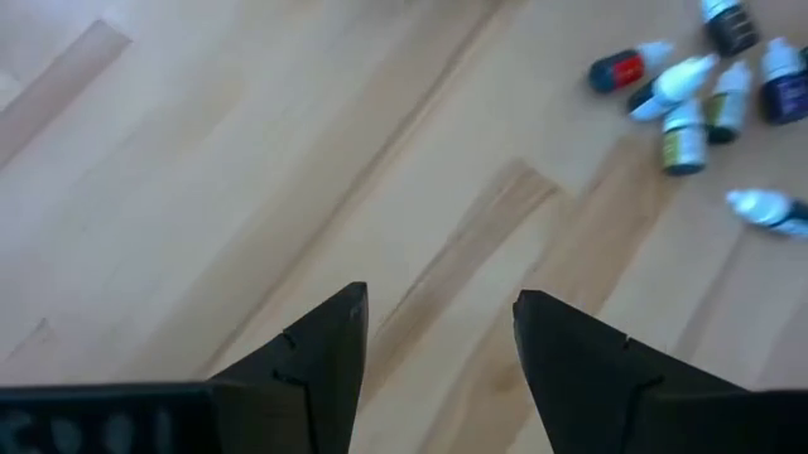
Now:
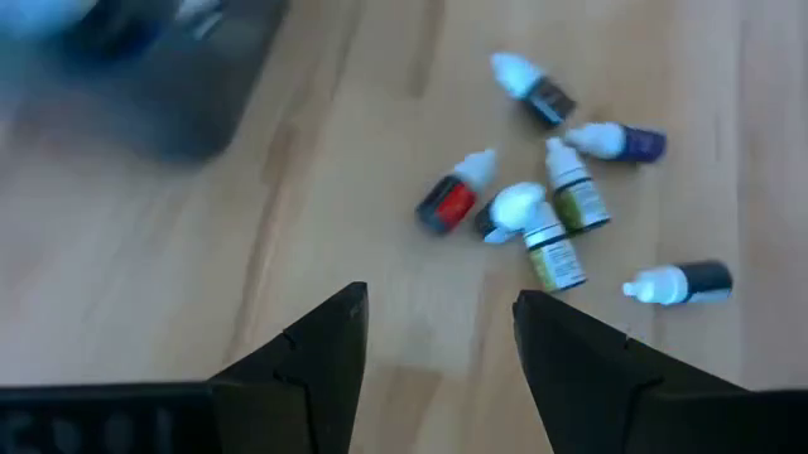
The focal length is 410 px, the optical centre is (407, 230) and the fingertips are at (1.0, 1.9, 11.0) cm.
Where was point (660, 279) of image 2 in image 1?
[766, 195]
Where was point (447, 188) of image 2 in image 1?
[626, 56]
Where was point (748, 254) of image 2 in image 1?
out of view
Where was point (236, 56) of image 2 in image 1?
out of view
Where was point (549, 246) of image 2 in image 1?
[686, 129]
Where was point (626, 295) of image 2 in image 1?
[728, 201]
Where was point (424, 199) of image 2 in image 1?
[603, 58]
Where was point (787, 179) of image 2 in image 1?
out of view
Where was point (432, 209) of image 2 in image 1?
[609, 65]
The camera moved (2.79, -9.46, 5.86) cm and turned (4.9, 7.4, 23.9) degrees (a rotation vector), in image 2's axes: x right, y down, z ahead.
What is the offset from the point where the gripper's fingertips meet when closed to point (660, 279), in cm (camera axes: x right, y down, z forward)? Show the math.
Same point in image 1: (766, 195)
Lens distortion: small
Corrected for the turn = (766, 195) rotated by (-4.9, -7.4, -23.9) degrees = (646, 114)
Parallax in y = 114 - 279 = -165 px
Pixels from centre = 114 - 230 = -116 px
Depth = (focal length × move down - pixels from centre × move ahead) / parallax = (410 × (-9.46) - (-116) × 5.86) / (-165) = (-3878.6 - (-679.76)) / (-165) = -3198.84 / (-165) = 19.4 cm
Right of the camera = (x - centre x) × depth / focal length = (660 - 407) × 19.4 / 410 = 12.0 cm
Down from the camera = (y - centre y) × depth / focal length = (279 - 230) × 19.4 / 410 = 2.3 cm
From the fingertips = (right, down, depth) - fingertips = (12.0, 2.3, 19.4) - (1.0, 1.9, 11.0) = (11.0, 0.4, 8.4) cm
Would closing now pinch that exact spot? no
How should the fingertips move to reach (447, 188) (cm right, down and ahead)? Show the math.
Same point in image 1: (626, 56)
Lens distortion: small
Corrected for the turn = (626, 56) rotated by (-4.9, -7.4, -23.9) degrees = (484, 45)
Parallax in y = 45 - 188 = -143 px
Pixels from centre = 45 - 230 = -185 px
Depth = (focal length × move down - pixels from centre × move ahead) / parallax = (410 × (-9.46) - (-185) × 5.86) / (-143) = (-3878.6 - (-1084.1)) / (-143) = -2794.5 / (-143) = 19.5 cm
Right of the camera = (x - centre x) × depth / focal length = (447 - 407) × 19.5 / 410 = 1.9 cm
Down from the camera = (y - centre y) × depth / focal length = (188 - 230) × 19.5 / 410 = -2.0 cm
From the fingertips = (right, down, depth) - fingertips = (1.9, -2.0, 19.5) - (1.0, 1.9, 11.0) = (0.9, -3.9, 8.5) cm
Would closing now pinch that exact spot? no
